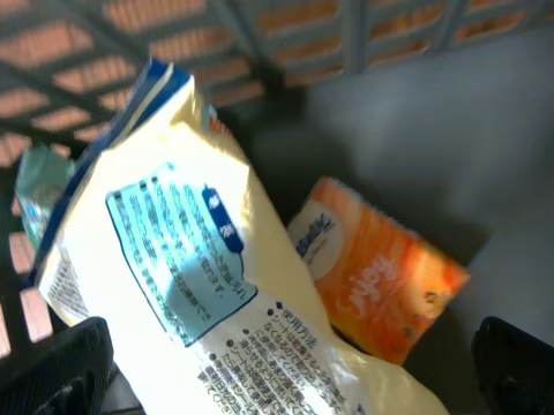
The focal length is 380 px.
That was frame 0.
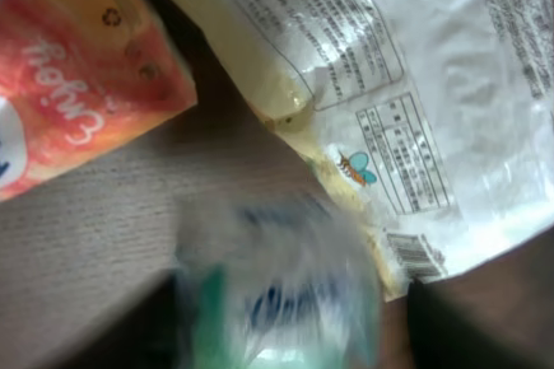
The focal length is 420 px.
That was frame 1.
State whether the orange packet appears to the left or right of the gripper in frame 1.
Left
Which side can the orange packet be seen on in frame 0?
Right
